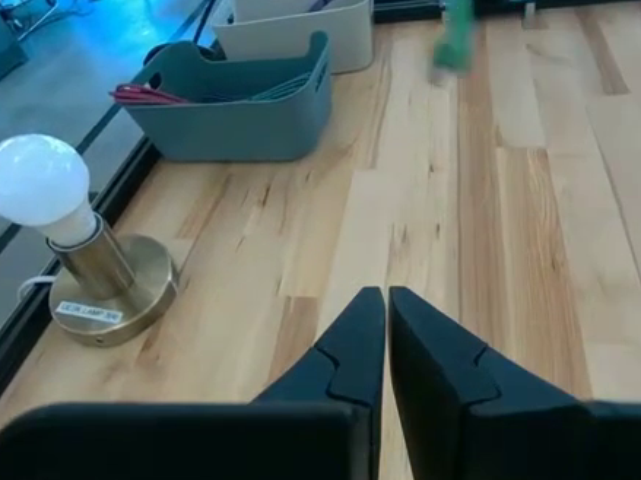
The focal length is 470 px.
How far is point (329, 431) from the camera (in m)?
0.04
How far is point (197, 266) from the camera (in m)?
0.41
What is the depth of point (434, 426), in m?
0.07
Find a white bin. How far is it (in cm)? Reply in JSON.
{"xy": [263, 26], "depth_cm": 53.9}
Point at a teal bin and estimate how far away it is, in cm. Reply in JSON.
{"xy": [244, 129], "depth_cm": 45.5}
